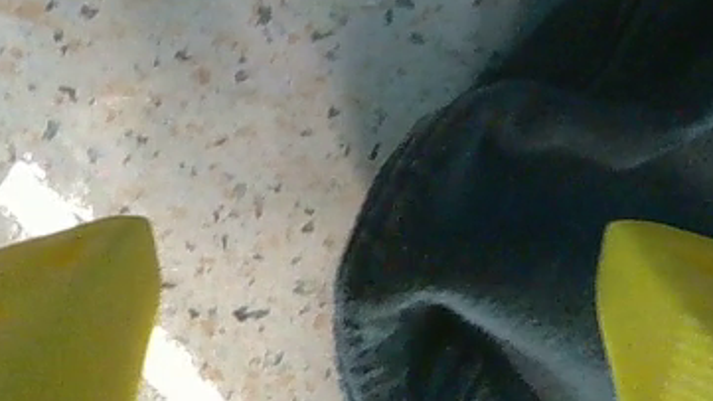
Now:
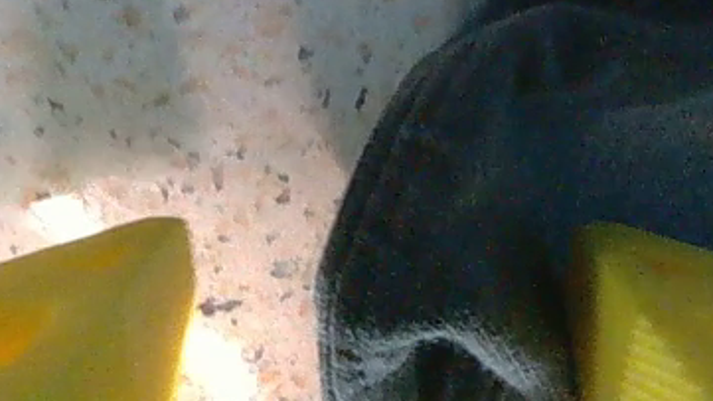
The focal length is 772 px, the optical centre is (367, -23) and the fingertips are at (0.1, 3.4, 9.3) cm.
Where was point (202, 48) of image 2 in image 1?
[254, 103]
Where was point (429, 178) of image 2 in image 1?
[415, 194]
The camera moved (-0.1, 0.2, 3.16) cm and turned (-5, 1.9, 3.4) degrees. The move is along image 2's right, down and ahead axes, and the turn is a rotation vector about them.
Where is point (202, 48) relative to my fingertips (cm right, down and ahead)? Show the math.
Match in image 1: (254, 103)
Lens distortion: small
Without the rotation = (254, 103) rotated by (5, -1.9, -3.4) degrees = (235, 42)
Parallax in x = 235 - 202 = 33 px
Pixels from centre = 235 - 367 = -132 px
Depth = (focal length * move right - pixels from centre * move ahead) / parallax = (772 * (-0.1) - (-132) * 3.16) / 33 = (-77.2 - (-417.12)) / 33 = 339.92 / 33 = 10.3 cm
Right of the camera = (x - centre x) * depth / focal length = (202 - 367) * 10.3 / 772 = -2.2 cm
Down from the camera = (y - centre y) * depth / focal length = (48 - (-23)) * 10.3 / 772 = 0.9 cm
Offset = (right, down, depth) - fingertips = (-2.2, 0.9, 10.3) - (0.1, 3.4, 9.3) = (-2.3, -2.5, 1.0) cm
Is that point where the fingertips would close? no
